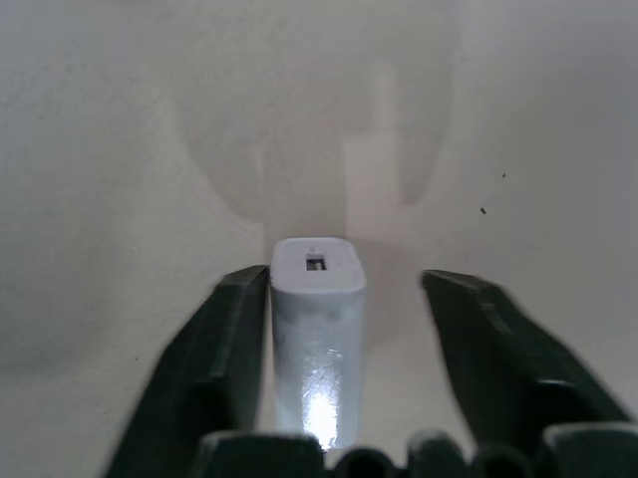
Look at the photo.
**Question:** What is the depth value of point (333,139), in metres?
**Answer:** From the lens, point (333,139) is about 0.113 metres away.

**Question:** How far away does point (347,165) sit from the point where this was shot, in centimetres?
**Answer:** In camera coordinates, point (347,165) has a depth of 11.6 centimetres.

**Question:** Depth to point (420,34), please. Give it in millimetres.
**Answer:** Point (420,34) is at a depth of 106 millimetres.

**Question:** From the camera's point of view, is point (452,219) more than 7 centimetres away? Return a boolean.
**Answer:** True

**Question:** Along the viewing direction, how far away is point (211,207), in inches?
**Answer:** In camera coordinates, point (211,207) has a depth of 4.5 inches.

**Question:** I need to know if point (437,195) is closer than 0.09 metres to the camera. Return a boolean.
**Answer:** False

